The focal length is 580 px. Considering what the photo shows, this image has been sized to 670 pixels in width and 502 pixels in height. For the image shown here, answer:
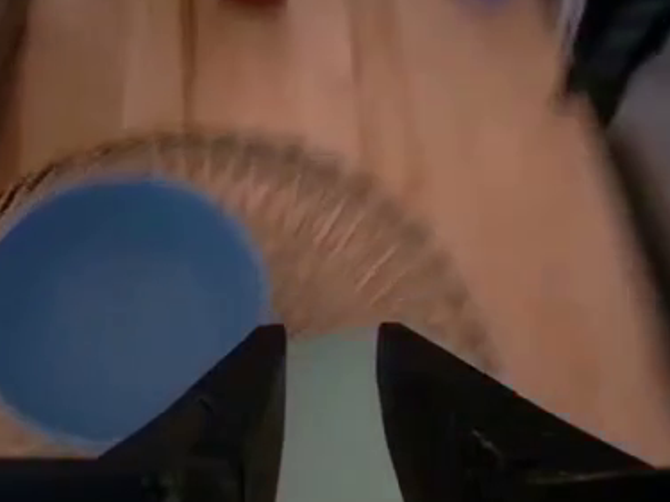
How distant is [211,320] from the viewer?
0.338 m

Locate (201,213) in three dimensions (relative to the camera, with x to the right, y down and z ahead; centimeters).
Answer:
(-7.8, -2.2, 33.2)

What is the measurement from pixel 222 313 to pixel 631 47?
1.996 ft

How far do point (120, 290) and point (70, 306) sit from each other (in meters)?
0.029

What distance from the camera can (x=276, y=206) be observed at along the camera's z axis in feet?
1.367

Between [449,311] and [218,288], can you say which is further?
[449,311]

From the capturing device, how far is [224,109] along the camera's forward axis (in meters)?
0.451

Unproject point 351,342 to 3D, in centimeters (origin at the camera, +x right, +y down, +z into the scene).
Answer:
(0.9, 5.9, 37.8)

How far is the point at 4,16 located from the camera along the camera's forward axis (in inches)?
16.19

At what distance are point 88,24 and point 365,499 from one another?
42.1 cm

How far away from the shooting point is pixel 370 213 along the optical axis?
1.408 feet

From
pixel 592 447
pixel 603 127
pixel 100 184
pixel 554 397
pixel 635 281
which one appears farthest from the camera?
pixel 603 127

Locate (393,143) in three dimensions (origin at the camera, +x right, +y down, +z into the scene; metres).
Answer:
(0.046, -0.085, 0.466)

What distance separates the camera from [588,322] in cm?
42.6

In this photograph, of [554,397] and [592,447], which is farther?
[554,397]

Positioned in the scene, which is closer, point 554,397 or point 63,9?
point 554,397

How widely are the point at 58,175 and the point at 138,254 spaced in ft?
0.362

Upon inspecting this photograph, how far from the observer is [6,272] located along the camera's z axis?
0.976ft

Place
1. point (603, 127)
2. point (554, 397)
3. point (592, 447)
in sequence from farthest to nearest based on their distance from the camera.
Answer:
point (603, 127), point (554, 397), point (592, 447)

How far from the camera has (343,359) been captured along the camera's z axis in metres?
0.371

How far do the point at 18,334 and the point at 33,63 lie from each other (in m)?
0.248

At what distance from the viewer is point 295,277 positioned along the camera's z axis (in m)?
0.393

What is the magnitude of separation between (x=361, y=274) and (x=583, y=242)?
181mm
